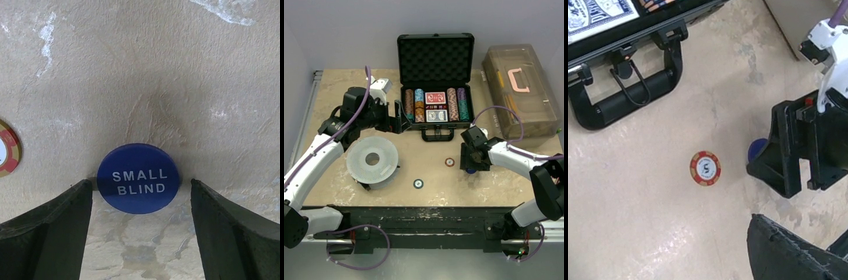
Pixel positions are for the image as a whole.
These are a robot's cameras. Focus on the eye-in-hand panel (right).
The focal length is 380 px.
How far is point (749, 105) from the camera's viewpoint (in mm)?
491

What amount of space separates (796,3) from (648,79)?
220 millimetres

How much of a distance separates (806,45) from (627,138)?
0.641 feet

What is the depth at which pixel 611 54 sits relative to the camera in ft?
1.153

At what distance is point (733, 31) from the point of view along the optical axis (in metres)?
0.497

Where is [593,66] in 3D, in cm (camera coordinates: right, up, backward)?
(-11.2, 7.1, -35.8)

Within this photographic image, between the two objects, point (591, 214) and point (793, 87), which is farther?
point (793, 87)

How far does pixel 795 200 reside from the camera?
506mm

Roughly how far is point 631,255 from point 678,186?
0.090m

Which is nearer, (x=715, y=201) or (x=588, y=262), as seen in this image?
(x=588, y=262)

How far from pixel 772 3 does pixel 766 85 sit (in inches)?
4.36

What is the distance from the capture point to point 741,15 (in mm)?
510

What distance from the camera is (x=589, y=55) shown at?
13.03 inches

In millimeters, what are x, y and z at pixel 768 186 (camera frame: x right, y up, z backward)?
(74, -59, -485)

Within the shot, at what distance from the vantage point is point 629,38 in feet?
1.170

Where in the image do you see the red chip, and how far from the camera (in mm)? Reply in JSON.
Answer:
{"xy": [705, 166], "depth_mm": 437}

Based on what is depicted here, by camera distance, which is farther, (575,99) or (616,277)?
(616,277)

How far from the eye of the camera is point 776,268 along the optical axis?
4.52 inches
